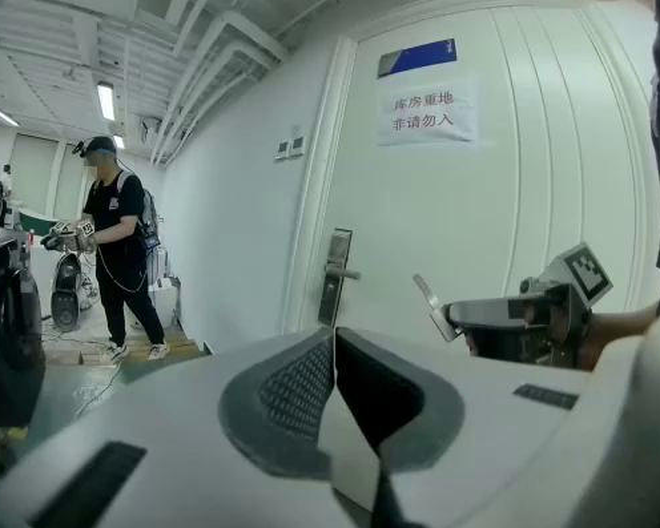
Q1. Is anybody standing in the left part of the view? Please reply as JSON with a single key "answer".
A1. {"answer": "yes"}

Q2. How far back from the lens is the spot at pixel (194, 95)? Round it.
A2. 133 cm

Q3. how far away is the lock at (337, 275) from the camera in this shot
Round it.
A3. 66 cm

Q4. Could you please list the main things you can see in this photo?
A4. Door, handle, paper sign, wall switches, person, pipes, ceiling lights, gripper jaws

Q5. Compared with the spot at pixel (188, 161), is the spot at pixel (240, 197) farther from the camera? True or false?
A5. false

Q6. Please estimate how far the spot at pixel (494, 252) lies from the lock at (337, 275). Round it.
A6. 45 cm

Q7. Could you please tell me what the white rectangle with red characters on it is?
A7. A paper sign

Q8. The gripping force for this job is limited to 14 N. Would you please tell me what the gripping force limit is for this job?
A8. The gripping force limit is 14 N.

